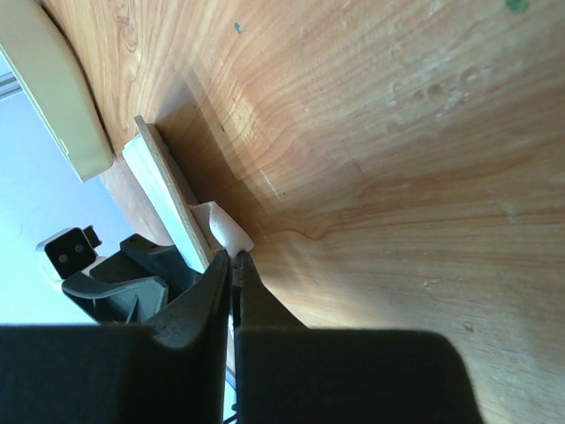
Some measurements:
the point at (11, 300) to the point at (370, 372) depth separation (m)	0.69
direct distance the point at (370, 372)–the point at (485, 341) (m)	0.07
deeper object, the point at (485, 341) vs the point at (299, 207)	point at (299, 207)
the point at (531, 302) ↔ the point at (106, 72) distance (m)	0.26
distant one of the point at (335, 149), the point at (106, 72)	point at (106, 72)
